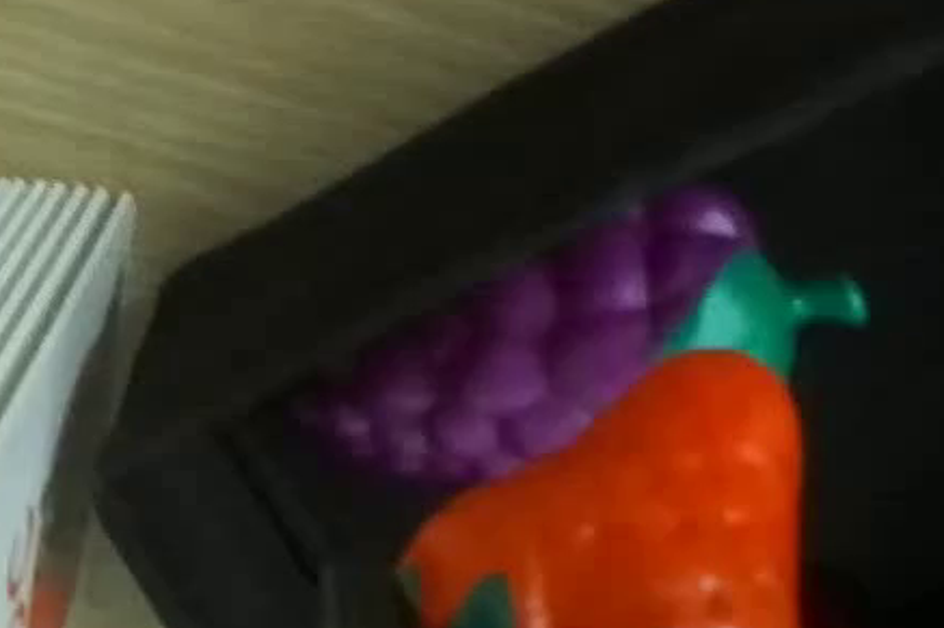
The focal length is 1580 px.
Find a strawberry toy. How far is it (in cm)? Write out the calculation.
Position in the image: (640, 555)
Endpoints: (414, 598), (799, 581)
Span in pixels = sqrt((799 - 414)^2 + (598 - 581)^2) = 385 px
Physical span ≈ 3.6 cm
Depth = focal length * physical span / span in pixels = 1580 * 3.6 / 385 = 14.8 cm
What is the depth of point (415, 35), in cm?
25.4
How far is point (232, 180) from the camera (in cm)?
26.8
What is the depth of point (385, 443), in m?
0.255
